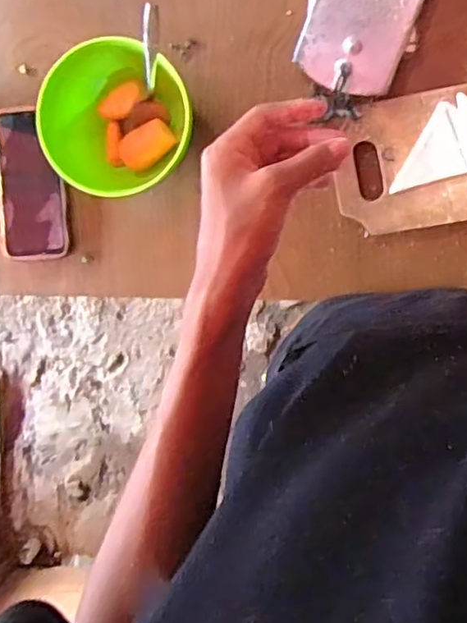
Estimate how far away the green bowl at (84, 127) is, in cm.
61.6
